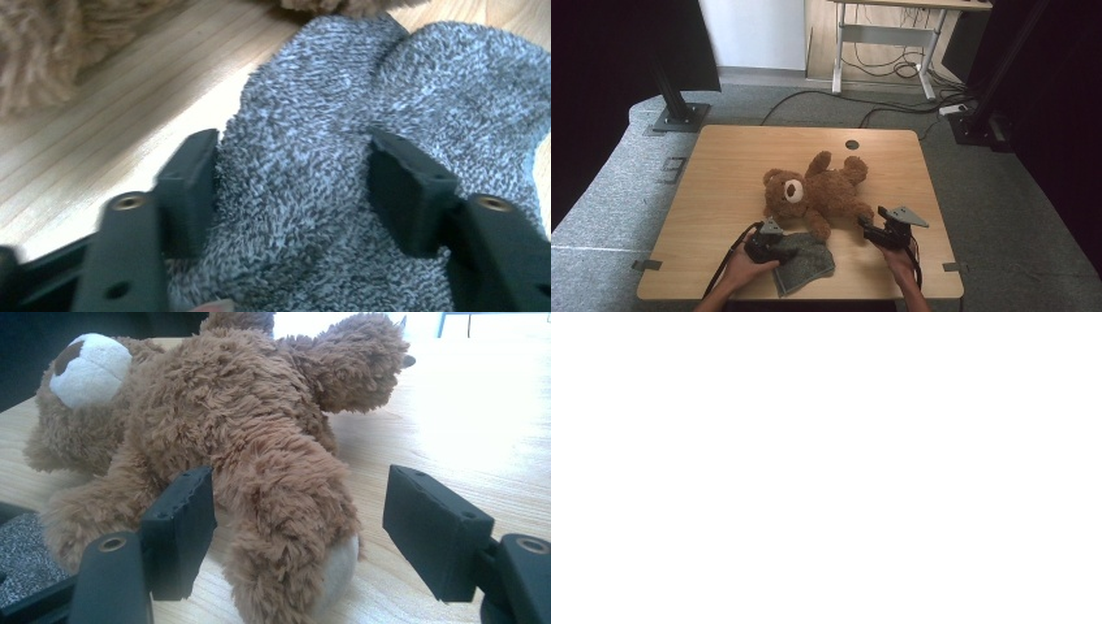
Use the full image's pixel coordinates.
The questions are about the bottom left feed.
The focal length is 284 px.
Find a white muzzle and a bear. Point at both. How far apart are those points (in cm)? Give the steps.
White muzzle: at (91, 367), depth ≈ 22.1 cm
Bear: at (247, 423), depth ≈ 17.1 cm
Gap across the image ≈ 13.8 cm
Depth gap = 22.1 − 17.1 = 5.0 cm
Distance = √(gap across the image² + depth gap²) = √(13.8² + 5.0²) = 14.7 cm
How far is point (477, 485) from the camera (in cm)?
20.5
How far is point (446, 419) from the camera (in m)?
0.267
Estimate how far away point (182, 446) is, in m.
0.181
